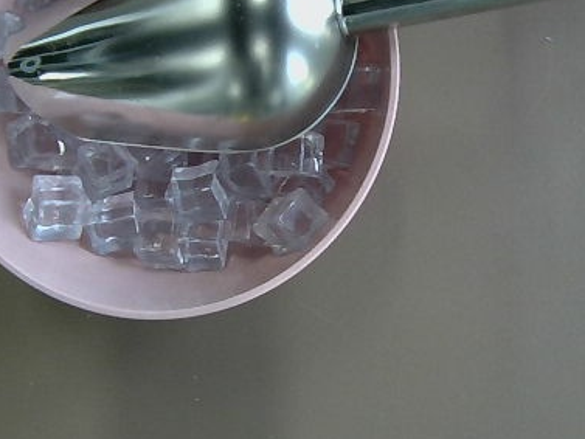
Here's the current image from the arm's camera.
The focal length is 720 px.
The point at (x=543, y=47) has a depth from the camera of 37.3 centimeters.
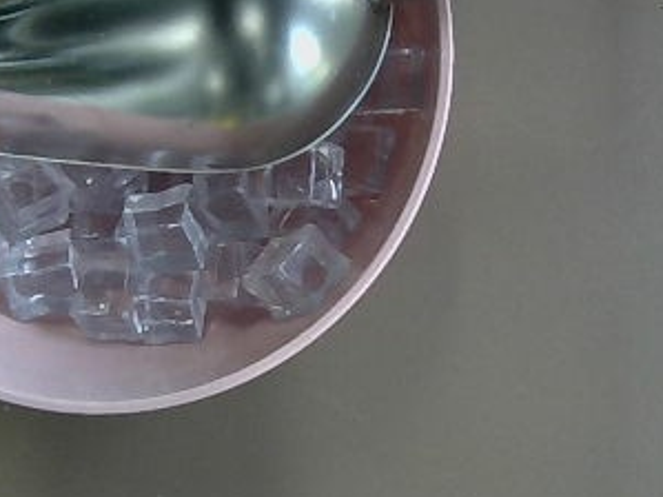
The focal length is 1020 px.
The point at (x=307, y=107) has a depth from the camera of 28.3 centimeters.
